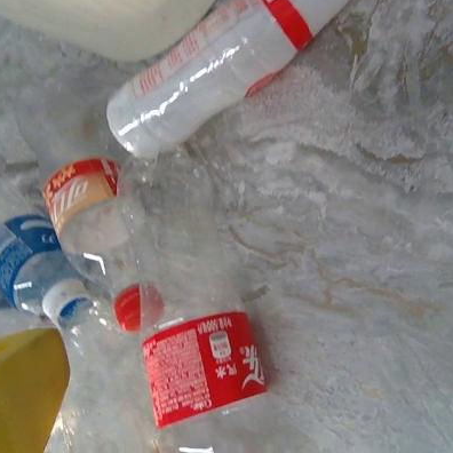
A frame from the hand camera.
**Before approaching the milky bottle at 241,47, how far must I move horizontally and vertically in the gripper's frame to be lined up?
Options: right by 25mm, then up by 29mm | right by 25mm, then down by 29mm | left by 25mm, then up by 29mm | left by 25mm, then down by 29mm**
left by 25mm, then up by 29mm

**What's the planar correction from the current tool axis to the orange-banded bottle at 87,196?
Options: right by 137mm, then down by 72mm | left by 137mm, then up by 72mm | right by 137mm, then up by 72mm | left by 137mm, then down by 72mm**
left by 137mm, then down by 72mm

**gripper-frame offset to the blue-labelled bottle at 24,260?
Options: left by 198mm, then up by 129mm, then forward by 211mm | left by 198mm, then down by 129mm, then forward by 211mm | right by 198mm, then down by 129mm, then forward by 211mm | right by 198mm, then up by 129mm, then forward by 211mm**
left by 198mm, then down by 129mm, then forward by 211mm

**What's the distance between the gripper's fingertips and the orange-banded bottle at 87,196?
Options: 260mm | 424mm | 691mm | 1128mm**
260mm

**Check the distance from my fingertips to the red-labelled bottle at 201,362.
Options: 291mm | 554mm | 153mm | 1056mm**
153mm

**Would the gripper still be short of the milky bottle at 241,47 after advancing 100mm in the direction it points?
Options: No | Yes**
Yes

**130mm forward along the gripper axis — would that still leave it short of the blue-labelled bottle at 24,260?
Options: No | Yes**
Yes

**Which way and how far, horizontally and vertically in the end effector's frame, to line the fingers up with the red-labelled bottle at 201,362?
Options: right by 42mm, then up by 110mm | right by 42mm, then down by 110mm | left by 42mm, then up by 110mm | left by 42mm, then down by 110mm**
left by 42mm, then down by 110mm

